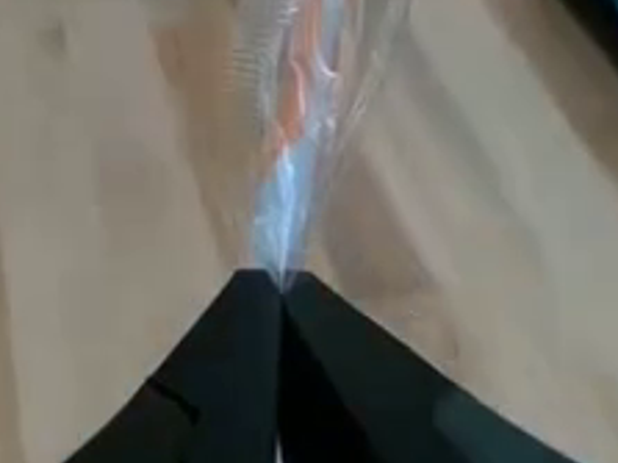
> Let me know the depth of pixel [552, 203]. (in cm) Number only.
40.2
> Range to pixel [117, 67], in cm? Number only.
44.0
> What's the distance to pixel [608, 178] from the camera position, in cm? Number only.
41.2
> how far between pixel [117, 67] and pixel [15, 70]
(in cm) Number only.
5.2
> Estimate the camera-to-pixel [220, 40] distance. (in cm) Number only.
45.5
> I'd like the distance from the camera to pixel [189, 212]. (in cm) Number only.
38.7
